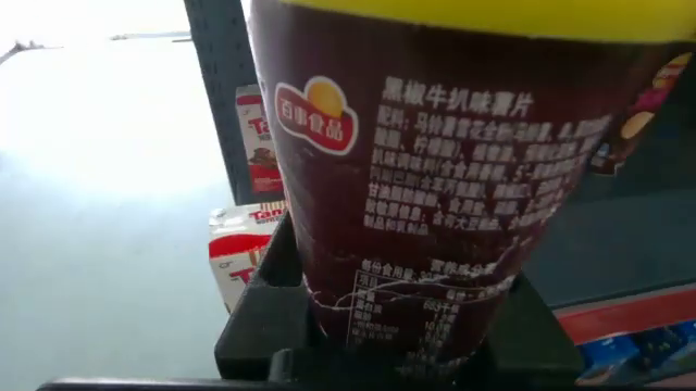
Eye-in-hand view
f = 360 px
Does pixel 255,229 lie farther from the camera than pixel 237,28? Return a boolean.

false

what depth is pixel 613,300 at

16.0 inches

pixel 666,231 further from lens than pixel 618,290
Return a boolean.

true

